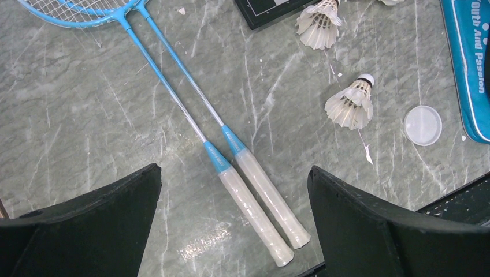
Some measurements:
To move the white shuttlecock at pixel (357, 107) away from the middle of the image, do I slide it left or right?
=> Right.
If this photo were rotated a quarter turn anticlockwise, which part would the white shuttlecock end up in, bottom or top?
=> Top.
